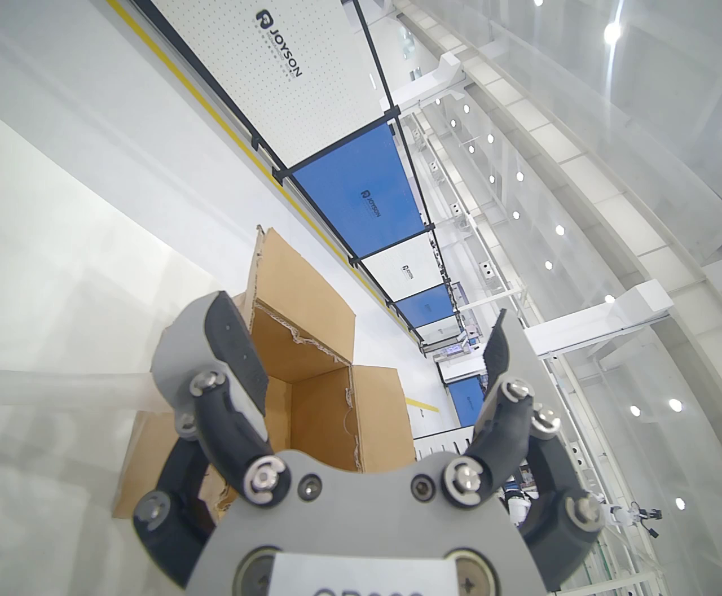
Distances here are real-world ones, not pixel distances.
Measure how far the point at (611,333) and the point at (351,114) are from each other. 5.31 metres
Which one is more distant from the lens: the point at (464,220) or the point at (351,114)? The point at (464,220)
Need depth of the point at (611,333) from the camera. 4.39 metres
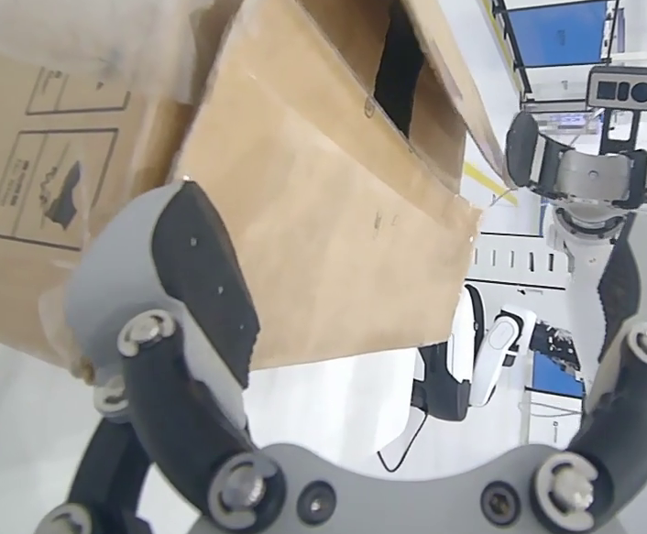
Measure how far the point at (431,375) and the point at (44,179) are from each other. 2.26 metres
Which one is more distant from the lens: the point at (431,375) or the point at (44,179)? The point at (431,375)
Need depth of the point at (521,87) from the camera. 4.49 metres
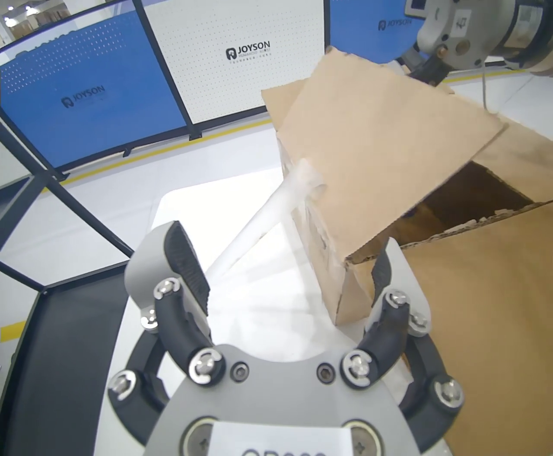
Measure how far the point at (125,55) and the point at (436,38) are from each other. 2.43 metres
Which one is more distant from the lens: the point at (125,55) or the point at (91,376)? The point at (125,55)
Need depth of the point at (436,38) from the camera. 0.14 metres
